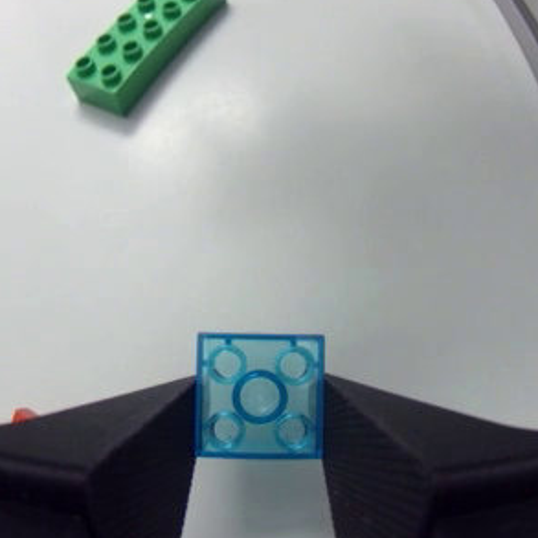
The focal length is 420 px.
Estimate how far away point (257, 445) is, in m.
0.094
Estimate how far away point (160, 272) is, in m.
0.159
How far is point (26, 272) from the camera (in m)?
0.158
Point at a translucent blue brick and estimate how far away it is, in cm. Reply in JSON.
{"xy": [261, 395], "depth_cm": 9.6}
